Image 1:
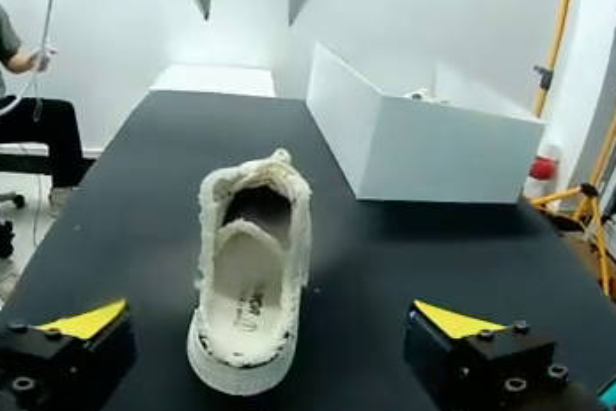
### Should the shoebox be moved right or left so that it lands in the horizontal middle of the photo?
Left

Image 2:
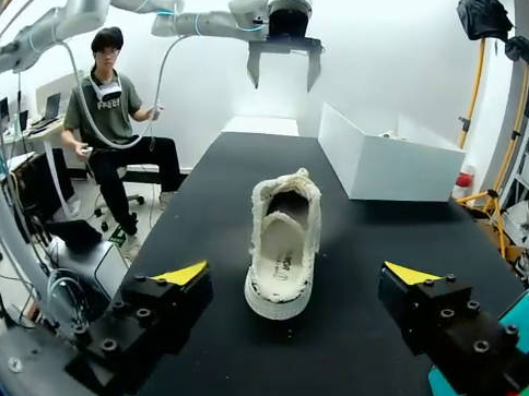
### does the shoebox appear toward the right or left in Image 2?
Right

